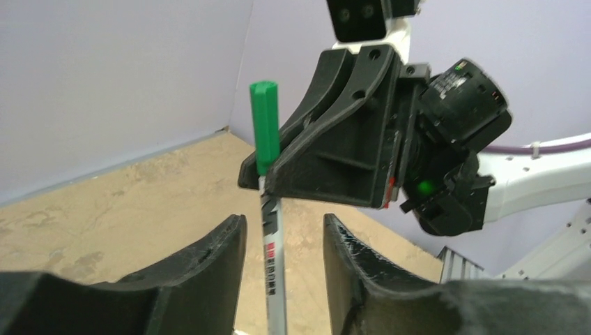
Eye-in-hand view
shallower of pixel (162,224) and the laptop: No laptop in this image.
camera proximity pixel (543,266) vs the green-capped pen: green-capped pen
